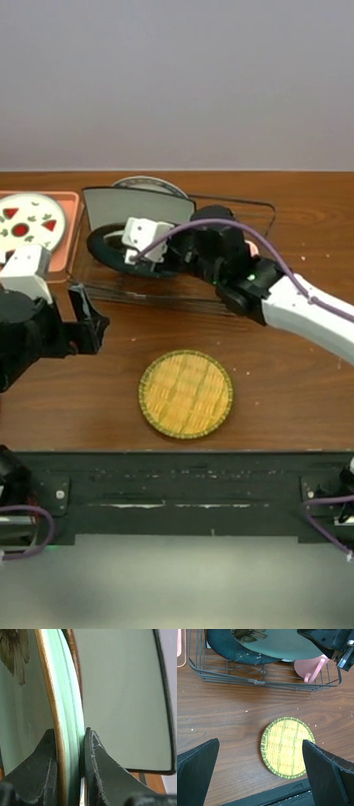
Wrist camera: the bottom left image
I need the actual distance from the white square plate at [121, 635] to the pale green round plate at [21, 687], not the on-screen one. 8.7cm
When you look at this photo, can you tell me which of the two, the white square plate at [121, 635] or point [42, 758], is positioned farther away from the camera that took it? the white square plate at [121, 635]
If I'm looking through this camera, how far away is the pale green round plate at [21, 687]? 20.3cm
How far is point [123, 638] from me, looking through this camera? 22.4cm
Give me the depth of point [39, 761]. 10.1cm
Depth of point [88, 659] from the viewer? 24.9cm
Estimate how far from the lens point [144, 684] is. 21.9cm
